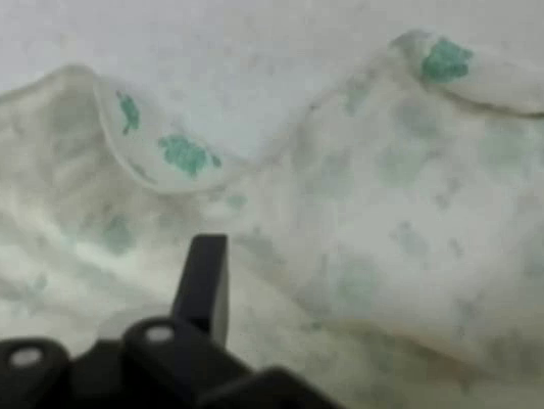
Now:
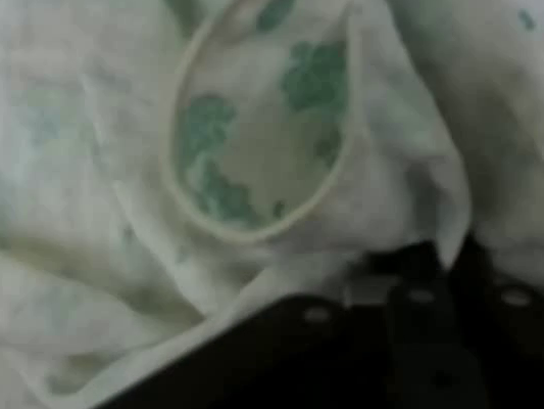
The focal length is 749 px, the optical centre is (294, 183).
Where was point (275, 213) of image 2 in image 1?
out of view
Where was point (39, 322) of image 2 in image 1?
out of view
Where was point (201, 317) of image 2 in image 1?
out of view
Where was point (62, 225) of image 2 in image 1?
out of view
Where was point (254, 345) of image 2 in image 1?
on the gripper
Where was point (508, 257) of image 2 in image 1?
moved
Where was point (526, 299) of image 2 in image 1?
on the gripper
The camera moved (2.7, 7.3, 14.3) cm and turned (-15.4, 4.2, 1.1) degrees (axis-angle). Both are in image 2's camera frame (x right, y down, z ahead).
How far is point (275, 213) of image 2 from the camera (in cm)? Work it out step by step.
Match in image 1: out of view, so can't triangulate
Depth by eye ≈ 14.6 cm
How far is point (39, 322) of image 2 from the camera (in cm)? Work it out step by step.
Match in image 1: out of view, so can't triangulate
Depth by eye ≈ 17.1 cm
